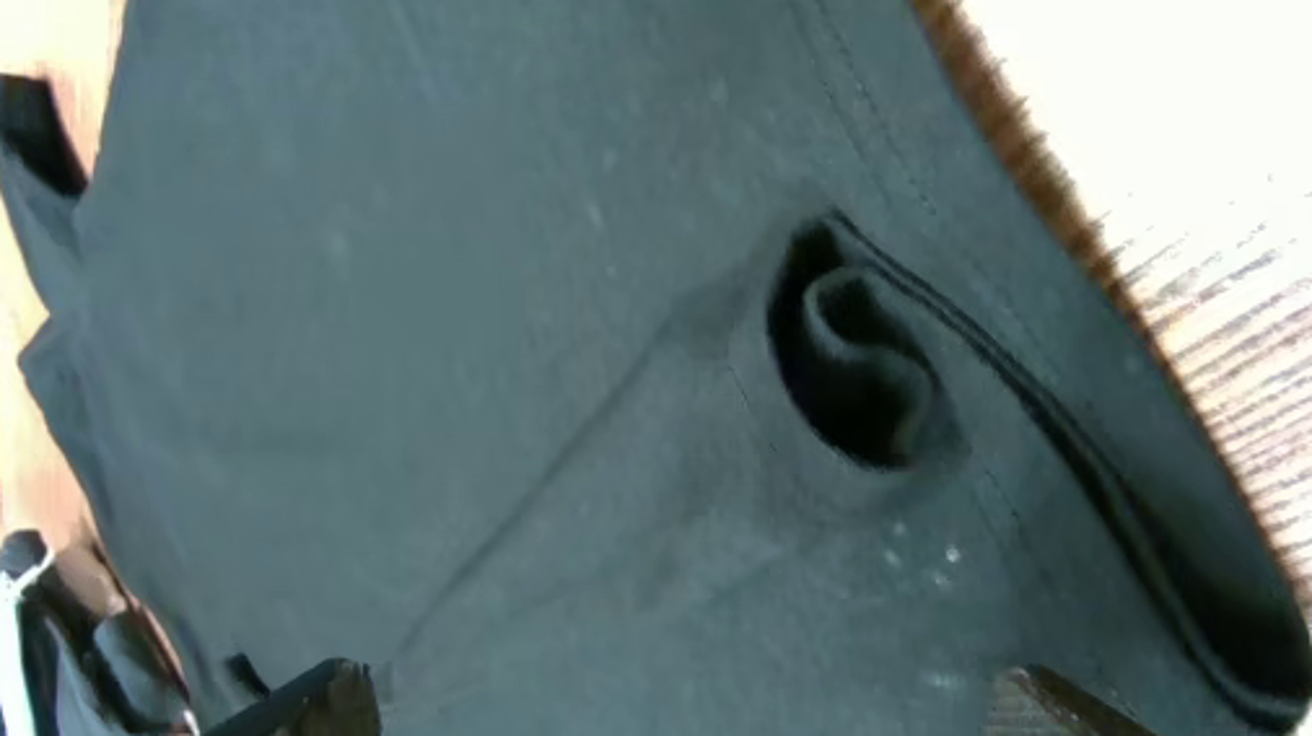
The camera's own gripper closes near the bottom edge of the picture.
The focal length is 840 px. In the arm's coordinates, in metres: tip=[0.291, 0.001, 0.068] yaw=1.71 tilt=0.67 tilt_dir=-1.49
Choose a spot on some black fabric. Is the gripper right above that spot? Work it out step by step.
Black fabric: at (597, 387)
Where the gripper would land: (954, 460)
Offset right in the picture ≈ -0.092 m
Offset up in the picture ≈ -0.009 m (measured in the arm's xy plane; from this camera angle, the point appears above the landing spot)
Picture right, in the arm's axes = (cos(yaw), sin(yaw)) = (cos(1.71), sin(1.71)) = (-0.139, 0.990)
Picture up, in the arm's axes = (-sin(yaw), cos(yaw)) = (-0.990, -0.139)
Move = offset right × picture right + offset up × picture up = -0.092 × (-0.139, 0.990) + (-0.009) × (-0.990, -0.139) = (0.022, -0.090) m
New position = tip + move = (0.291, 0.001) + (0.022, -0.090) = (0.313, -0.089) m
Distance to move = √(0.022² + (-0.090)²) = 0.093 m
Lined up (within 0.02 m)? 0.093 ≥ 0.02, so no
